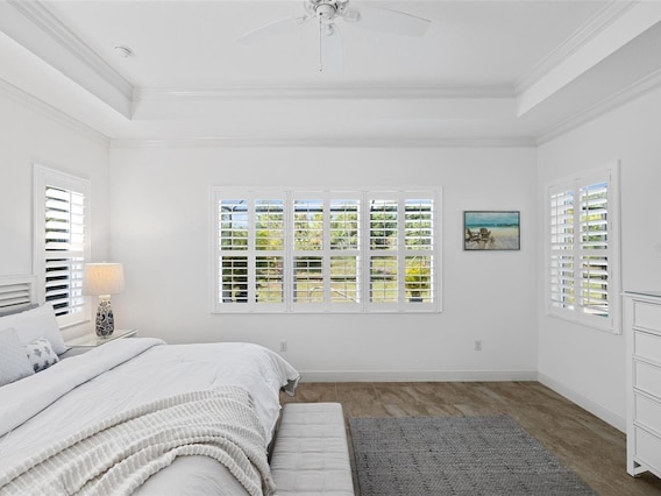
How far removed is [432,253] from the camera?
4.24 metres

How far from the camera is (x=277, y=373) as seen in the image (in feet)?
9.18

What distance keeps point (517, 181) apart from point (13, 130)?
4665 millimetres

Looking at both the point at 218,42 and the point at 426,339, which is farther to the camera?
the point at 426,339

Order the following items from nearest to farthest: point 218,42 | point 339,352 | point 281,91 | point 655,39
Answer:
point 655,39, point 218,42, point 281,91, point 339,352

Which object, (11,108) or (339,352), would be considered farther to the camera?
(339,352)

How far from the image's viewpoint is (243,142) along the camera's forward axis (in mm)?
4170

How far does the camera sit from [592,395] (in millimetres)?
3387

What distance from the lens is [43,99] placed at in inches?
121

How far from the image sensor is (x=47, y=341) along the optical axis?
8.39ft

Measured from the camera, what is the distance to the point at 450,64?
3.11m

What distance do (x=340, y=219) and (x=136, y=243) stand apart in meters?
2.25

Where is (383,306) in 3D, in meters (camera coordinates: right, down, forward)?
(0.58, 0.65, 4.22)

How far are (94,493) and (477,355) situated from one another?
12.7 ft

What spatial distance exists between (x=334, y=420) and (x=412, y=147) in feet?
9.85

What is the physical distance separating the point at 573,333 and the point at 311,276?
103 inches

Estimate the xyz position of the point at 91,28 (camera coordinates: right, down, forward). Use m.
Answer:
(-1.62, -1.48, 2.57)

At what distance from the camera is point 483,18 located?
2494mm

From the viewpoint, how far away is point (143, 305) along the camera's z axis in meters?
4.16

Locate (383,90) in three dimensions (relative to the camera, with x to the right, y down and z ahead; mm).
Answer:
(487, -1454, 3539)

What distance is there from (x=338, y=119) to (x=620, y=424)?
3.46 metres

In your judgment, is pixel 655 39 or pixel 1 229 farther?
pixel 1 229

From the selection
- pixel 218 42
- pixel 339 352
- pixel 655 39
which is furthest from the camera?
pixel 339 352
